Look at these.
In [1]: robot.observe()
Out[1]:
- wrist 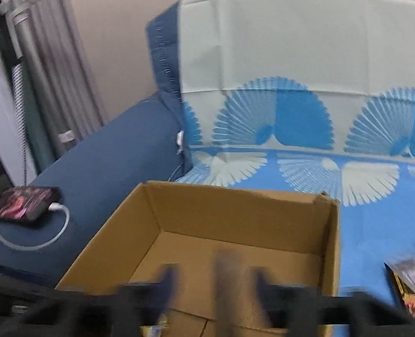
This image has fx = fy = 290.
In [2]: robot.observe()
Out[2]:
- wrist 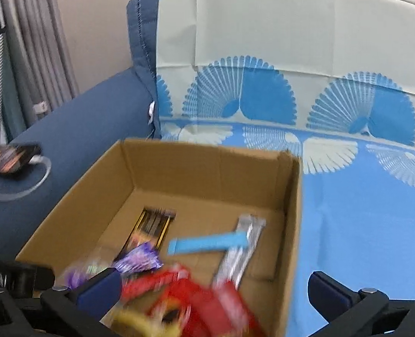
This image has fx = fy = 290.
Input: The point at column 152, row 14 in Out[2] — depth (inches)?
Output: 24.7 in
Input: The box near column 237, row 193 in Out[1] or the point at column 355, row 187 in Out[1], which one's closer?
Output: the box near column 237, row 193 in Out[1]
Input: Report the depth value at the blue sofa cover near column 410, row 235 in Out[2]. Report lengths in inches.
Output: 15.1 in
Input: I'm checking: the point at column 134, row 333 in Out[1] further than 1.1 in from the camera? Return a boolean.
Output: true
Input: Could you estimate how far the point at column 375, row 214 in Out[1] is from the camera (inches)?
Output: 17.3 in
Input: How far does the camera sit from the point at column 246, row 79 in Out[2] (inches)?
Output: 25.1 in
